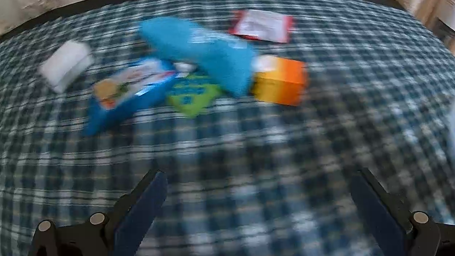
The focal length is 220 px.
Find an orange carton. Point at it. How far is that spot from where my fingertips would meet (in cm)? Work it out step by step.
Where the fingertips would meet: pixel (260, 163), depth: about 13.1 cm
Orange carton: pixel (279, 78), depth: about 19.3 cm
Ahead = object depth - fingertip depth = 19.3 - 13.1 = 6.2 cm
Right of the fingertips: about 1.7 cm
Down from the fingertips: about -5.8 cm
Distance = sqrt(ahead^2 + right^2 + down^2) = sqrt(6.2^2 + 1.7^2 + (-5.8)^2) = 8.7 cm
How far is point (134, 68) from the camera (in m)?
0.192
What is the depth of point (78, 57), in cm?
18.9
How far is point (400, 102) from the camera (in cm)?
24.2
